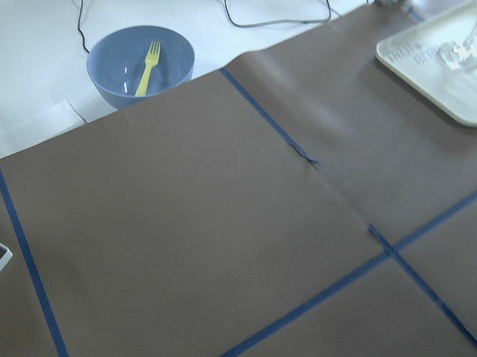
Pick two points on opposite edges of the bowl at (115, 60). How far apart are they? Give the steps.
Physical size ≈ 19.1 cm
Opposite edges: (93, 80), (188, 41)
Apparent size = √((188 - 93)² + (80 - 41)²) = 103 px
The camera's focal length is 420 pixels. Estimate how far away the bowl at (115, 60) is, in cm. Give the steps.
Depth = focal length · physical size / apparent size = 420 · 19.1 / 103 = 77.9 cm
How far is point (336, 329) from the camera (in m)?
0.469
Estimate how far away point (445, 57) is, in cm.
72.4
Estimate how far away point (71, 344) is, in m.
0.466
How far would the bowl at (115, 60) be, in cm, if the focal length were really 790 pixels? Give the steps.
Depth = focal length · physical size / apparent size = 790 · 19.1 / 103 = 146.5 cm
